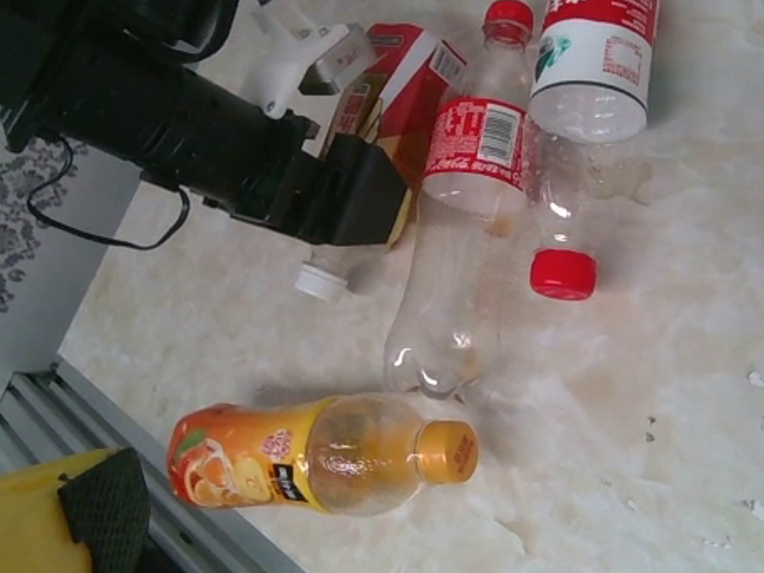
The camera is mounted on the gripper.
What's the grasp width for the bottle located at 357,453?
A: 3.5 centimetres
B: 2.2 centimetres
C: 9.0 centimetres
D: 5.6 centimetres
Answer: D
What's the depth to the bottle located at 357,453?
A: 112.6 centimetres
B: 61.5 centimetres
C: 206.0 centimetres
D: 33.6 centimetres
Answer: D
